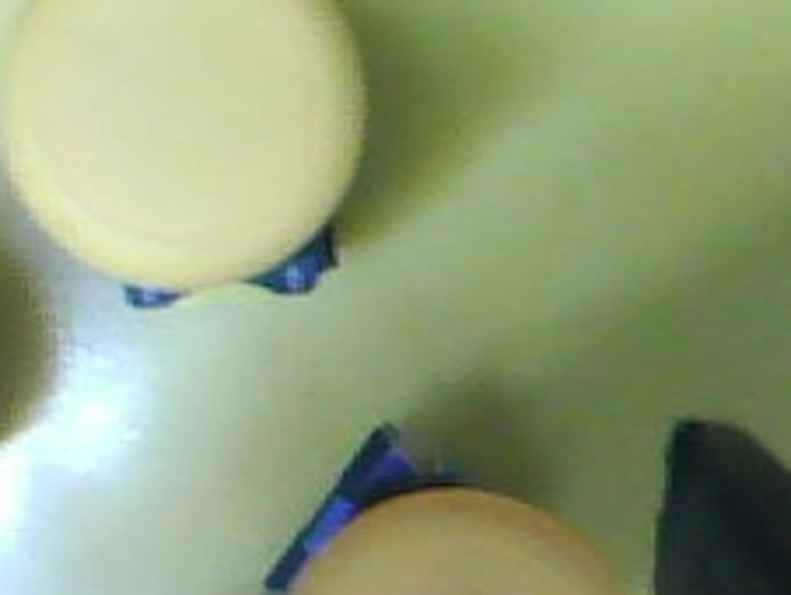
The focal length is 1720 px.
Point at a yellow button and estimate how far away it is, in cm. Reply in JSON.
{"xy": [187, 96], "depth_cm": 17.5}
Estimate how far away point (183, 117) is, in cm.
17.5
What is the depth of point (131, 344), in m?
0.247
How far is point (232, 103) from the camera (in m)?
0.175
